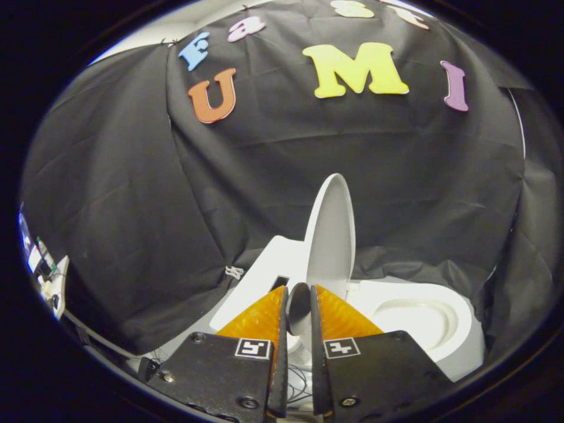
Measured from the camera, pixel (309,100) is 68.9 cm away.
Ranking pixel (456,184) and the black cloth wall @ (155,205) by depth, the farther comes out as the black cloth wall @ (155,205).
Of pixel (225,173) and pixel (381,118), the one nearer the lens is pixel (381,118).
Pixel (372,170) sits 78.1 cm from the camera.
